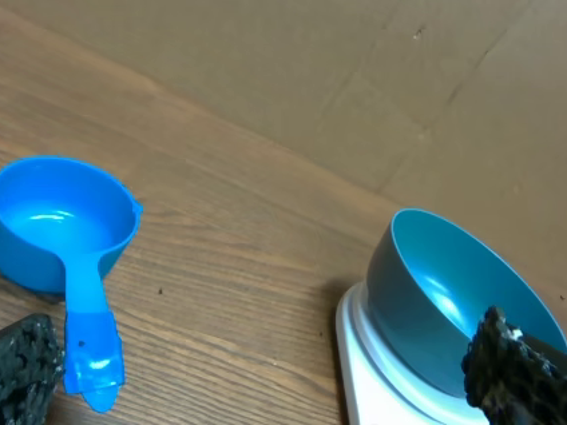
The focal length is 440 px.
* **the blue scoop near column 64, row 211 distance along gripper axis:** 19.2 centimetres
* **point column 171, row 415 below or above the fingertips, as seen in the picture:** below
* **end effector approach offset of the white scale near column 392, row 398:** 14.2 centimetres
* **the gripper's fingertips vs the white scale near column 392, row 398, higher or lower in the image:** higher
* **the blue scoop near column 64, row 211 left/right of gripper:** left
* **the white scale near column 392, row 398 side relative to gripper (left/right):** right
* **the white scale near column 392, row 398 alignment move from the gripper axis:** right 8.7 centimetres, then down 20.4 centimetres
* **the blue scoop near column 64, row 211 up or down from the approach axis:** down
